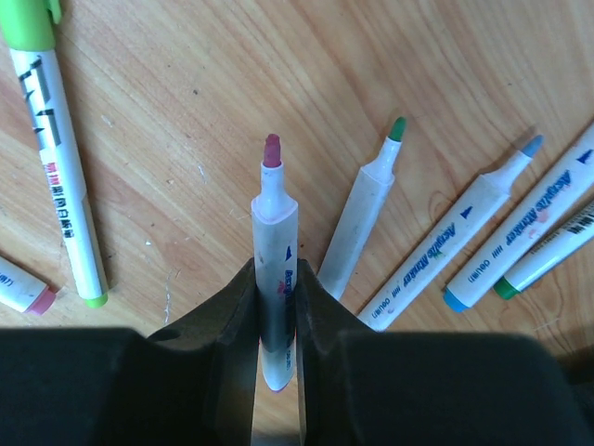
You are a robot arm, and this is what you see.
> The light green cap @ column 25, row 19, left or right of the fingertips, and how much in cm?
left by 6.0
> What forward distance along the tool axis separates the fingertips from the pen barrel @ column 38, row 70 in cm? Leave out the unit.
1.1
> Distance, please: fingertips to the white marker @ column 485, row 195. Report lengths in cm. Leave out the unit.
8.3
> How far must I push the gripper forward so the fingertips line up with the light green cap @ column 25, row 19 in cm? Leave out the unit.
1.4
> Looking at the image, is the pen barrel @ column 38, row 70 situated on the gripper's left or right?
left
